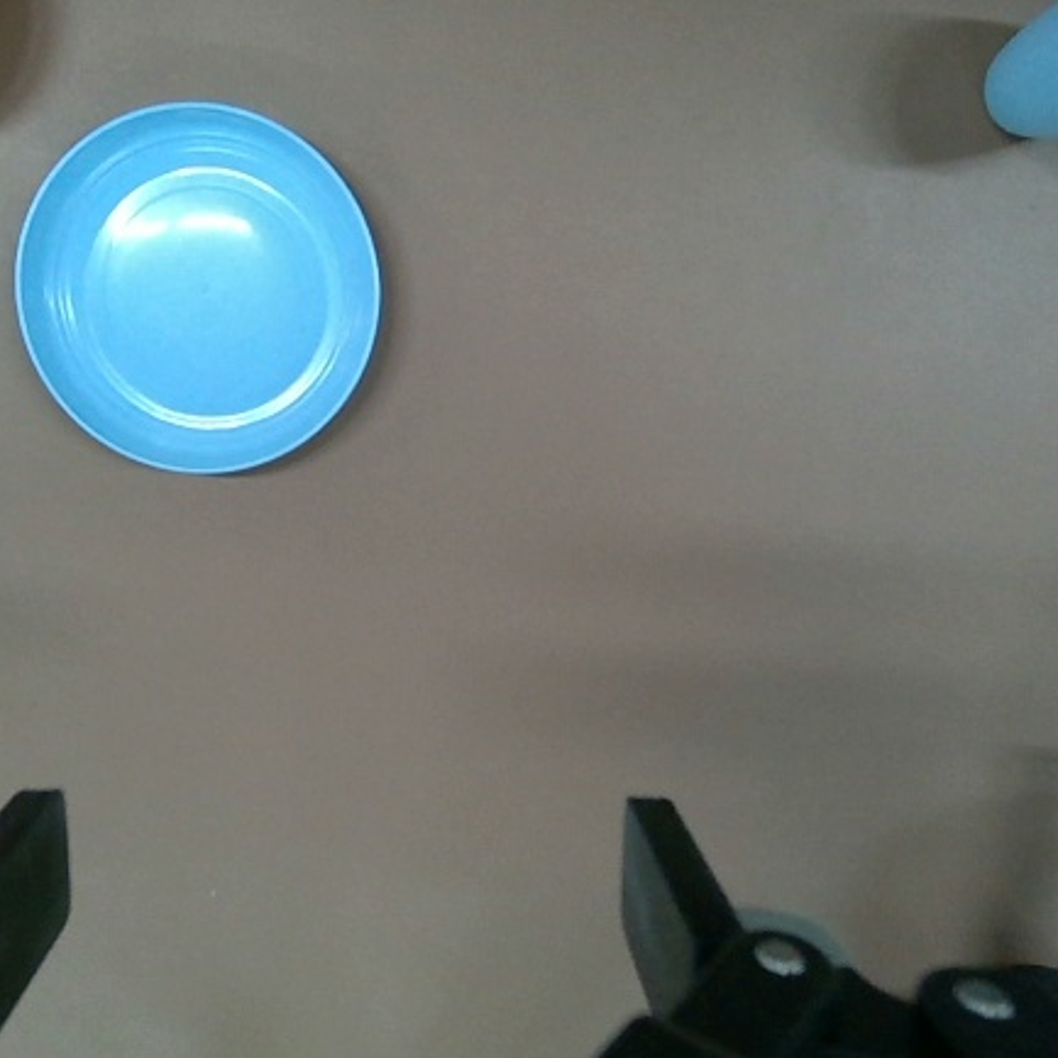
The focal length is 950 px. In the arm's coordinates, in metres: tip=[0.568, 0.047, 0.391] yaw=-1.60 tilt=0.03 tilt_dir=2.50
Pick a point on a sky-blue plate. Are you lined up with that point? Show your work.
Sky-blue plate: at (196, 269)
Spot straight below the gripper: (403, 483)
Error right in the image ~ -0.114 m
Error up in the image ~ 0.123 m
Image right, in the arm's axes = (cos(yaw), sin(yaw)) = (cos(-1.60), sin(-1.60)) = (-0.029, -1.000)
Image up, in the arm's axes = (-sin(yaw), cos(yaw)) = (1.000, -0.029)
Move = error right * image right + error up * image up = -0.114 * (-0.029, -1.000) + 0.123 * (1.000, -0.029) = (0.126, 0.110) m
New position = tip + move = (0.568, 0.047) + (0.126, 0.110) = (0.694, 0.157) m
Length of the move = sqrt(0.126**2 + 0.110**2) = 0.167 m
Lined up (within 0.02 m)? 0.167 >= 0.02, so no
